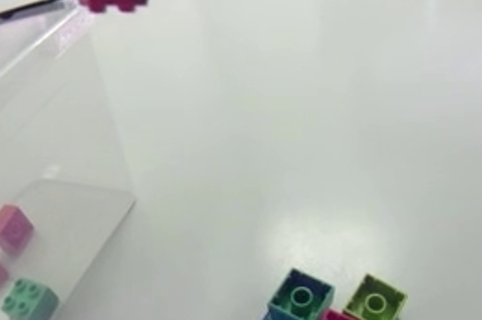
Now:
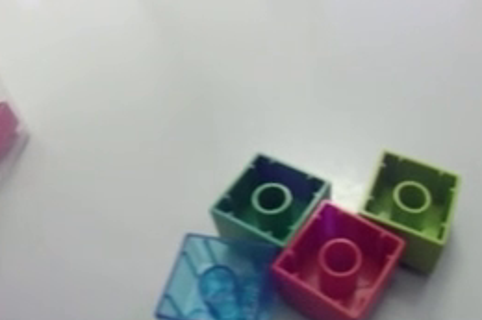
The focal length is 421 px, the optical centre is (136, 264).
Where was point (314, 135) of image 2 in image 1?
[334, 246]
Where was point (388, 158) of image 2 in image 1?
[367, 277]
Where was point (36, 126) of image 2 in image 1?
[144, 191]
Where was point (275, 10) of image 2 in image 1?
[328, 130]
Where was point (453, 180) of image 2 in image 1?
[402, 296]
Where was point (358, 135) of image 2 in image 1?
[362, 251]
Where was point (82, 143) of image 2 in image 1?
[180, 216]
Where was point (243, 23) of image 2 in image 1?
[303, 138]
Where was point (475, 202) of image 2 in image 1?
[425, 307]
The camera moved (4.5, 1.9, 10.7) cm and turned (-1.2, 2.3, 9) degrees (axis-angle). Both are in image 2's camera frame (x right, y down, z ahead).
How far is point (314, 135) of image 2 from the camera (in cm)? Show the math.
In image 1: (334, 246)
Lens distortion: too large to triangulate
Estimated depth ≈ 17.1 cm
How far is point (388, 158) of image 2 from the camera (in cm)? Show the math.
In image 1: (367, 277)
Lens distortion: too large to triangulate
Estimated depth ≈ 12.7 cm
